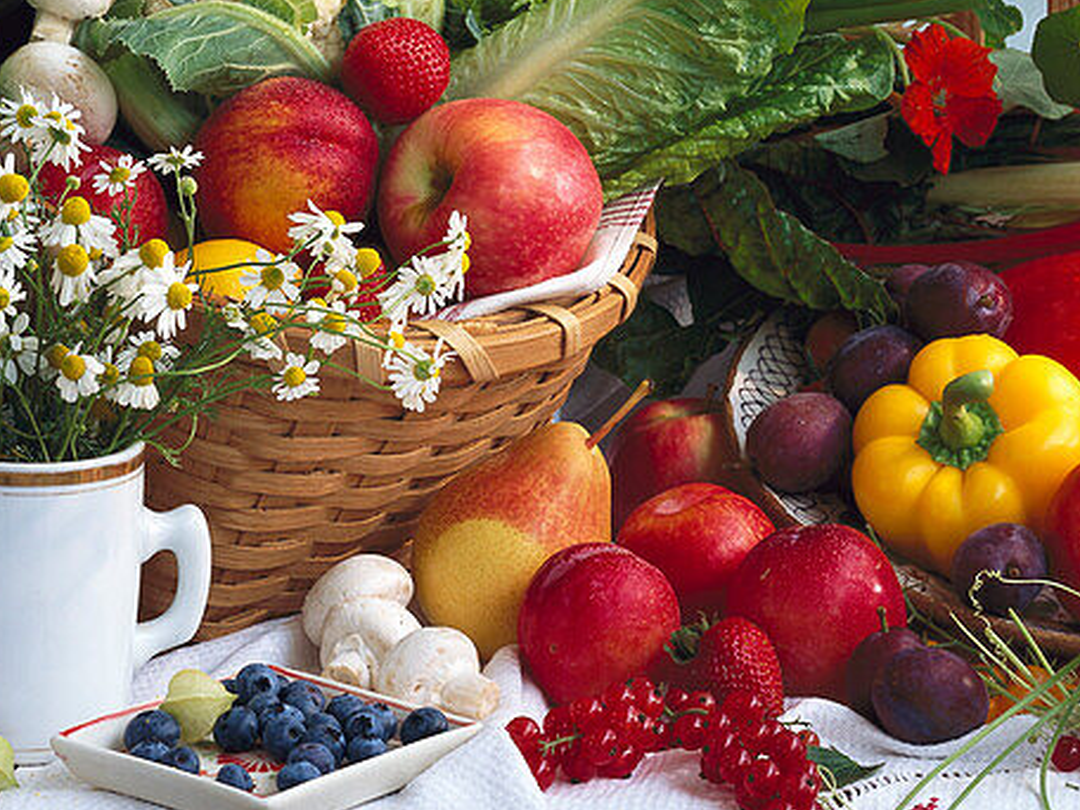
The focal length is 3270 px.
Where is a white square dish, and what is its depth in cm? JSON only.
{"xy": [264, 799], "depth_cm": 103.4}
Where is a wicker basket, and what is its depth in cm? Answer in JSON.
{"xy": [252, 439], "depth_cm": 113.9}
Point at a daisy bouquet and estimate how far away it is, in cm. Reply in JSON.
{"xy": [39, 290], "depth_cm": 107.3}
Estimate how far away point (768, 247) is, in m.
1.34
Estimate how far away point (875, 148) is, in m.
1.39
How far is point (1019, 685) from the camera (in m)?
1.14
